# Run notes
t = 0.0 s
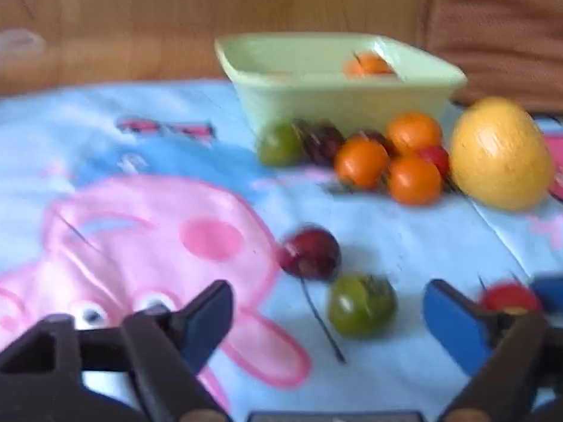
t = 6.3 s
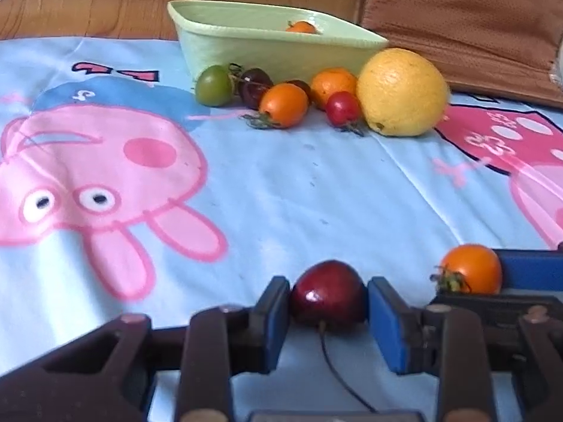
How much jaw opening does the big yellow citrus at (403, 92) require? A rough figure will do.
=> 7 cm or so.
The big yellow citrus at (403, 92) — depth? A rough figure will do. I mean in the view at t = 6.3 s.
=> The big yellow citrus at (403, 92) sits about 29 cm away.
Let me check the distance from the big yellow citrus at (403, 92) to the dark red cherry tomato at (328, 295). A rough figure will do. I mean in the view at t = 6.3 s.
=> Close to 18 cm.
